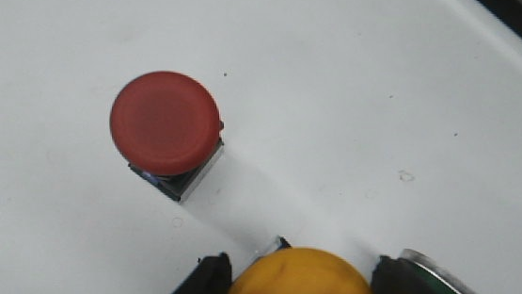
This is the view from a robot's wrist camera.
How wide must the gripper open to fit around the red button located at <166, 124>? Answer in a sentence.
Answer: A gripper closing on the red button located at <166, 124> needs an opening of about 3.8 cm.
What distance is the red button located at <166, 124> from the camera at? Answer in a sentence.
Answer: The red button located at <166, 124> sits 16.6 cm from the camera.
